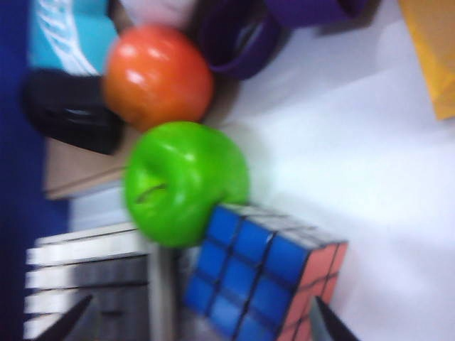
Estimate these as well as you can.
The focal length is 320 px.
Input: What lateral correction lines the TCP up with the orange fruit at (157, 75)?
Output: 0.040 metres left
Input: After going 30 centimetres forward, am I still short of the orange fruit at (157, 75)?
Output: No
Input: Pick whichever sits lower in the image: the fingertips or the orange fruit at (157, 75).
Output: The fingertips
